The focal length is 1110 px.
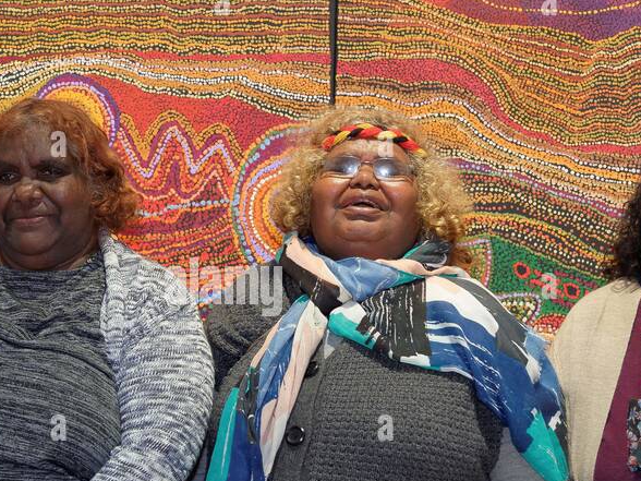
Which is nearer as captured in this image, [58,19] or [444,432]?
[444,432]

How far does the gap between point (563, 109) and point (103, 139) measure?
1.43m

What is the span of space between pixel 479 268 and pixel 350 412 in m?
1.21

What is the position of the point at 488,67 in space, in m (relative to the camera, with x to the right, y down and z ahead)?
(0.48, -0.50, 3.33)

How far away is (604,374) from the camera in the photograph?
2.53m

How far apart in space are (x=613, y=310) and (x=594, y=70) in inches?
37.6

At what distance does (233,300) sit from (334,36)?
1095 millimetres

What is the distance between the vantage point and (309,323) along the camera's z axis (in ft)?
7.49

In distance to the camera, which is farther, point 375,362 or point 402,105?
point 402,105

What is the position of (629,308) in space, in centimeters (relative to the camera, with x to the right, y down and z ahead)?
(71, 16, 263)

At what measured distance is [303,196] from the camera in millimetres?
2657

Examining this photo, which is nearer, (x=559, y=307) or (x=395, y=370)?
(x=395, y=370)

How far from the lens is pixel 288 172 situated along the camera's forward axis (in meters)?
2.72

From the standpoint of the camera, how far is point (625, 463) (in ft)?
7.97

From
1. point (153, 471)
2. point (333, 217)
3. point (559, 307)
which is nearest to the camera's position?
point (153, 471)

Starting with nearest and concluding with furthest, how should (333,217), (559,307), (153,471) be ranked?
1. (153,471)
2. (333,217)
3. (559,307)

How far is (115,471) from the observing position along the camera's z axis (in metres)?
2.06

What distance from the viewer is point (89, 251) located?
2485 mm

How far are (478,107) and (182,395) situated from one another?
1.51 meters

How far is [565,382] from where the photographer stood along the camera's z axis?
254cm

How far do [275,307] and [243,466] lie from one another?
0.40 metres

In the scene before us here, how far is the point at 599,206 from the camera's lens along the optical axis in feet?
10.8

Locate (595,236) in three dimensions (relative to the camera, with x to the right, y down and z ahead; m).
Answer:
(0.78, -0.01, 3.28)
